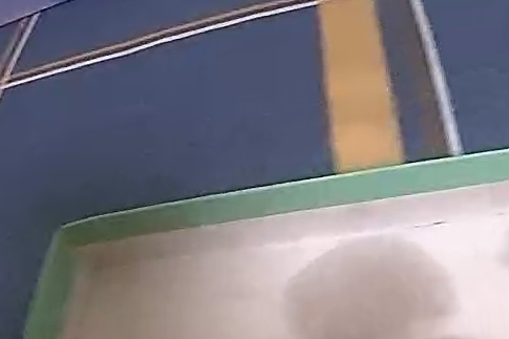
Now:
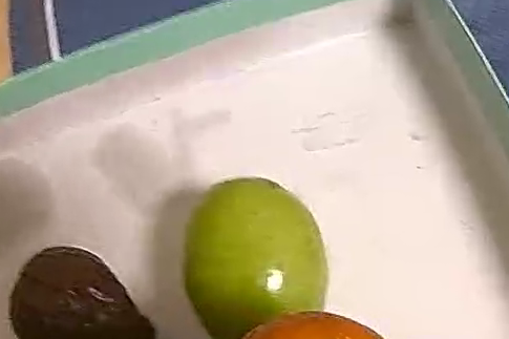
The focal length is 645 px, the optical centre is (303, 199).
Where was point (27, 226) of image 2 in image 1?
[425, 315]
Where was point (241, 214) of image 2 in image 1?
out of view
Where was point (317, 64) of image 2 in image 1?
out of view
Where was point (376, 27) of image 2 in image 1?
out of view
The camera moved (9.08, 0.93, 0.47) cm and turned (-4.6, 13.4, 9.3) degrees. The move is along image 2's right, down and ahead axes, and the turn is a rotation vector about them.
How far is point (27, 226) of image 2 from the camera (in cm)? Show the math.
Match in image 1: (425, 315)
Lens distortion: too large to triangulate
Depth ≈ 21.1 cm
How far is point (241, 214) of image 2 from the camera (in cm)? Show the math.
Match in image 1: out of view, so can't triangulate
Depth ≈ 16.2 cm
